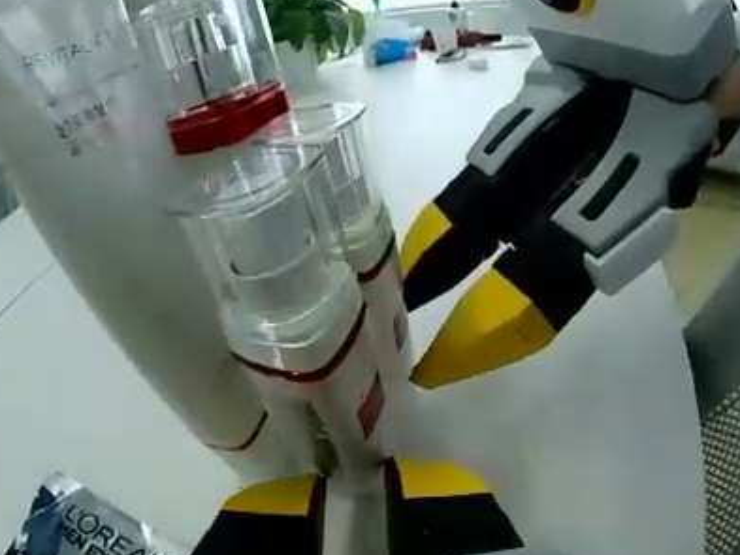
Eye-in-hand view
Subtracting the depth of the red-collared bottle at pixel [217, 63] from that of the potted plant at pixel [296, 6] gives 24 inches.
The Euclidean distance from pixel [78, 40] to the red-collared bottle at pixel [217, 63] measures 2 inches.
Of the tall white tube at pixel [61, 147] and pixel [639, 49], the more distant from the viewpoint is pixel [639, 49].
